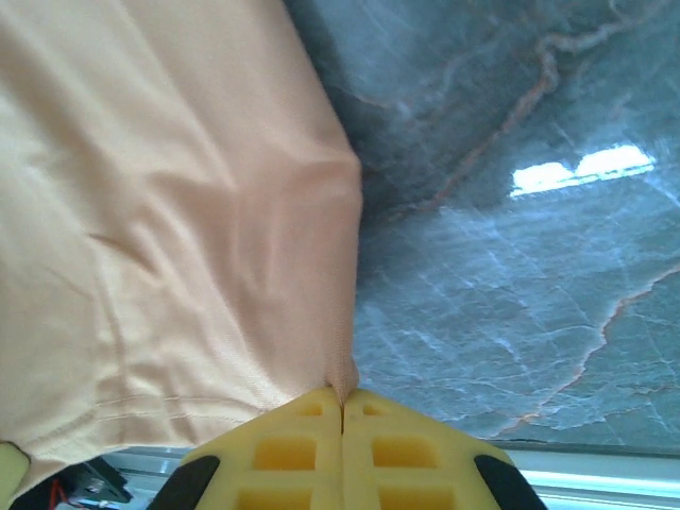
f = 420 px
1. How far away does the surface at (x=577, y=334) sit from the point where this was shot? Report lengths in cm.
Roughly 12.8 cm
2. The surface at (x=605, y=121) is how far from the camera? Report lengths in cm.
Roughly 9.3 cm
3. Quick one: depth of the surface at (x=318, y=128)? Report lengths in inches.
Roughly 4.4 in
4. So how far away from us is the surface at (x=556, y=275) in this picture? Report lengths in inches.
Roughly 4.7 in
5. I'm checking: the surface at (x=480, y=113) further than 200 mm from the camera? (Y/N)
N
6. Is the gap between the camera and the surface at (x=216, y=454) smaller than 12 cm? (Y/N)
Y
